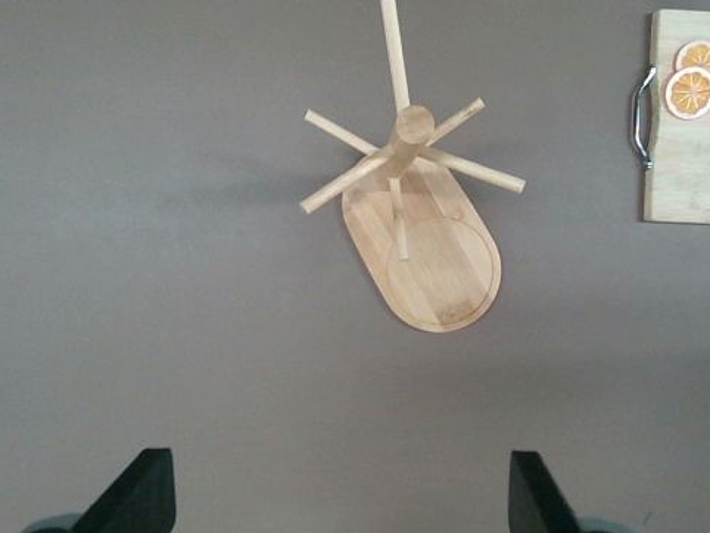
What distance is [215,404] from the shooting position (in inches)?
25.39

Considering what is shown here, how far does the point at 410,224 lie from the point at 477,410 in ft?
0.744

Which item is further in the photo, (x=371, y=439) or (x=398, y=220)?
(x=371, y=439)

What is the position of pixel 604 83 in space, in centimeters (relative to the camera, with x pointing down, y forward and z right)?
(-21.0, 64.1, 28.6)

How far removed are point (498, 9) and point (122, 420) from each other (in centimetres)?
62.5

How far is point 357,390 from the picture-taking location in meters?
0.647

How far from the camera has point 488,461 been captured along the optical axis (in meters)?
0.652

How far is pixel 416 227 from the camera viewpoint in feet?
2.076

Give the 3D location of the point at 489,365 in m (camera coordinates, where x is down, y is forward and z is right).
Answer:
(0.114, 0.649, 0.155)

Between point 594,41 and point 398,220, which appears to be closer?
point 398,220

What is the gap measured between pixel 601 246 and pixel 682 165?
0.416ft

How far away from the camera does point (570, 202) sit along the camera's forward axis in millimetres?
645

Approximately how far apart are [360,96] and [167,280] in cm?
29.6

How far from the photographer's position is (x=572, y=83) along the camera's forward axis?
641 mm

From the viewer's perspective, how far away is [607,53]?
0.640 m

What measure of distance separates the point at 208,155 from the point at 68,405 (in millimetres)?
318

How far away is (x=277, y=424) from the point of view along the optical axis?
2.122 ft

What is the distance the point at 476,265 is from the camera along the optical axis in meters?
0.635

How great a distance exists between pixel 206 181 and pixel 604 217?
17.82 inches

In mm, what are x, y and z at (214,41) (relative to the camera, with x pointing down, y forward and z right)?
(-247, 634, -154)

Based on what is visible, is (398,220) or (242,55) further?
(242,55)
